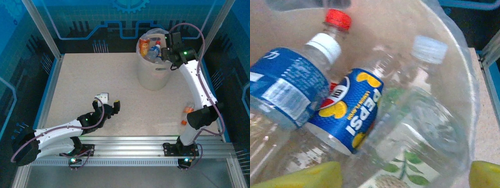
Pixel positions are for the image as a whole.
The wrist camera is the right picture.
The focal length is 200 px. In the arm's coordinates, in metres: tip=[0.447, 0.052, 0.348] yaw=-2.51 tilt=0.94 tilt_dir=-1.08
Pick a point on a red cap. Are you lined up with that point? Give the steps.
Red cap: at (338, 19)
Spot straight below the gripper: (392, 178)
Error right in the picture ≈ -0.064 m
Error up in the picture ≈ 0.175 m
Picture right, in the arm's axes = (cos(yaw), sin(yaw)) = (cos(-2.51), sin(-2.51)) = (-0.807, -0.590)
Picture up, in the arm's axes = (-sin(yaw), cos(yaw)) = (0.590, -0.807)
Move = error right × picture right + error up × picture up = -0.064 × (-0.807, -0.590) + 0.175 × (0.590, -0.807) = (0.155, -0.103) m
Goal = tip + move = (0.447, 0.052) + (0.155, -0.103) = (0.602, -0.051) m
Distance to move = √(0.155² + (-0.103)²) = 0.186 m
Lined up (within 0.02 m)? 0.186 ≥ 0.02, so no
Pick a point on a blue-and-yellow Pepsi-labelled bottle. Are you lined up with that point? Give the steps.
Blue-and-yellow Pepsi-labelled bottle: at (351, 111)
Spot straight below the gripper: (392, 178)
Error right in the picture ≈ -0.036 m
Error up in the picture ≈ 0.062 m
Picture right, in the arm's axes = (cos(yaw), sin(yaw)) = (cos(-2.51), sin(-2.51)) = (-0.807, -0.590)
Picture up, in the arm's axes = (-sin(yaw), cos(yaw)) = (0.590, -0.807)
Move = error right × picture right + error up × picture up = -0.036 × (-0.807, -0.590) + 0.062 × (0.590, -0.807) = (0.066, -0.029) m
Goal = tip + move = (0.447, 0.052) + (0.066, -0.029) = (0.513, 0.023) m
Distance to move = √(0.066² + (-0.029)²) = 0.072 m
Lined up (within 0.02 m)? 0.072 ≥ 0.02, so no
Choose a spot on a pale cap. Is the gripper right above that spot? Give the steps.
Pale cap: at (429, 50)
Spot straight below the gripper: (392, 178)
Error right in the picture ≈ 0.033 m
Error up in the picture ≈ 0.112 m
Picture right, in the arm's axes = (cos(yaw), sin(yaw)) = (cos(-2.51), sin(-2.51)) = (-0.807, -0.590)
Picture up, in the arm's axes = (-sin(yaw), cos(yaw)) = (0.590, -0.807)
Move = error right × picture right + error up × picture up = 0.033 × (-0.807, -0.590) + 0.112 × (0.590, -0.807) = (0.039, -0.110) m
Goal = tip + move = (0.447, 0.052) + (0.039, -0.110) = (0.486, -0.058) m
Distance to move = √(0.039² + (-0.110)²) = 0.117 m
Lined up (within 0.02 m)? 0.117 ≥ 0.02, so no
